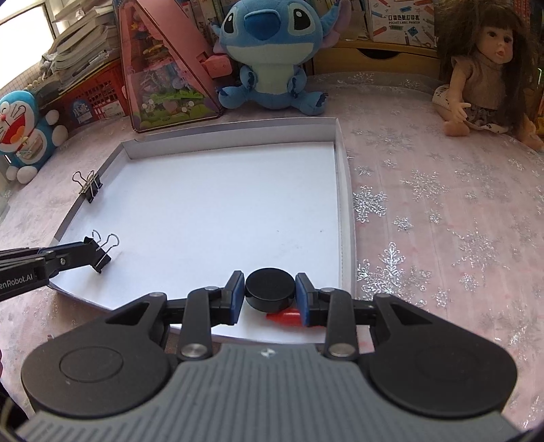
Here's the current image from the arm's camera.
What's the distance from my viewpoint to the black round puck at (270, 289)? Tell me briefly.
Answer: Roughly 13.9 cm.
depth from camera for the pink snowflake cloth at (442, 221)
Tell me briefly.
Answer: About 19.0 cm from the camera.
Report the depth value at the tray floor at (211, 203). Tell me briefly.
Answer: Approximately 24.5 cm.
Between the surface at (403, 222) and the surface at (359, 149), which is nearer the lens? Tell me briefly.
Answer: The surface at (403, 222) is nearer the lens.
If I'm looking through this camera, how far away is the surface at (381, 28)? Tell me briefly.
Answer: Its depth is about 30.7 cm.
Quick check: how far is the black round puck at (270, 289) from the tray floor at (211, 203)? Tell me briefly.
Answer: About 13.2 cm.
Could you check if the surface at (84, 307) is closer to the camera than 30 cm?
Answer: yep
